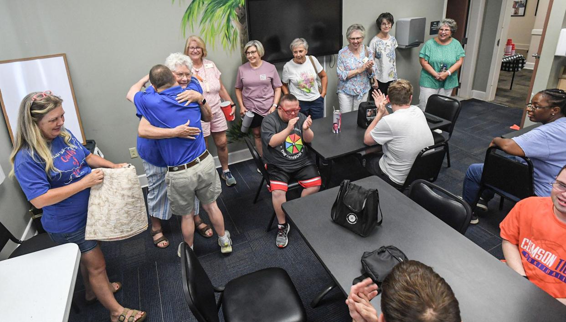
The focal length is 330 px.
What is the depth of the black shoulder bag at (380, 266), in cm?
158.3
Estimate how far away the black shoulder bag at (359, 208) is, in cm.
184.5
